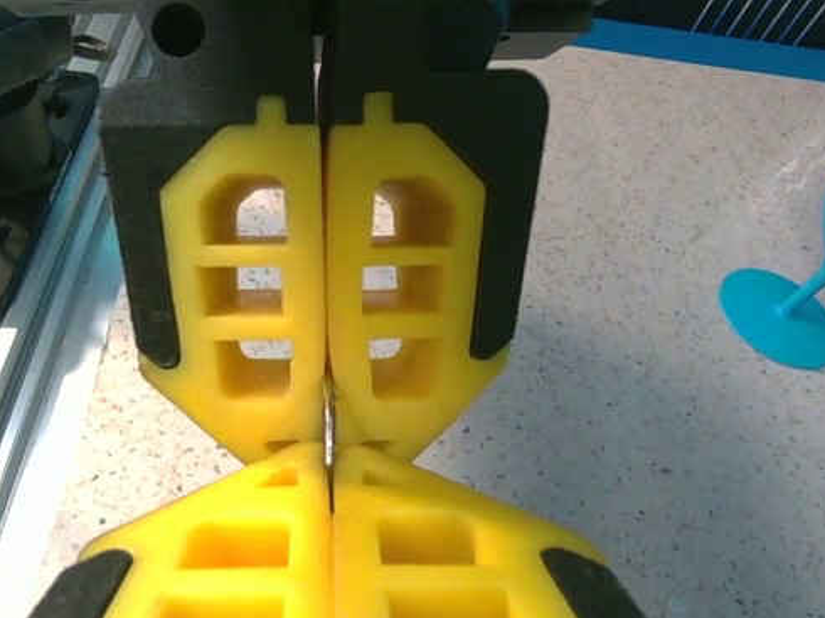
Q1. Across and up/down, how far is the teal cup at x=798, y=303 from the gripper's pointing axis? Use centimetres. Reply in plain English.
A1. Aligning the claw with the teal cup at x=798, y=303 in the gripper's own frame takes 29.0 cm right and 14.5 cm down.

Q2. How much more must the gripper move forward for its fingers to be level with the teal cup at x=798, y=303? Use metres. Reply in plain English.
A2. Ignoring sideways offset, the teal cup at x=798, y=303 is ahead of the fingertips along the gripper's pointing direction by 0.275 m.

